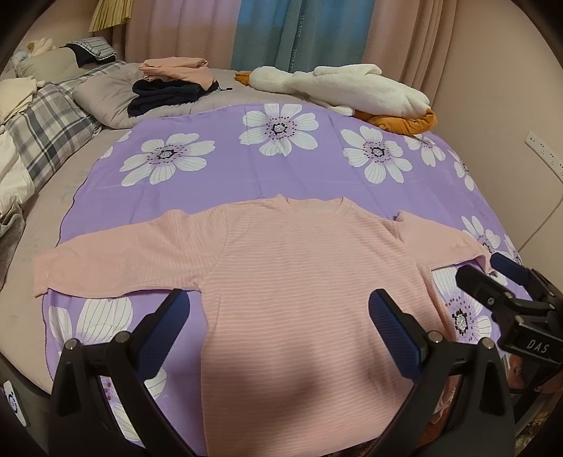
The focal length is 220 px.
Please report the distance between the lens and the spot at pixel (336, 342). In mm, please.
About 228 millimetres.
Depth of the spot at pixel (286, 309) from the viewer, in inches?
About 9.9 inches.
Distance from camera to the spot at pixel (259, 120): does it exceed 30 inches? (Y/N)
N.
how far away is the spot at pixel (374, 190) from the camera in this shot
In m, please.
About 0.478 metres.
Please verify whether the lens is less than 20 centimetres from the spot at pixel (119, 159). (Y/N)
N.
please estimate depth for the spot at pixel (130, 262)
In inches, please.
About 9.9 inches.
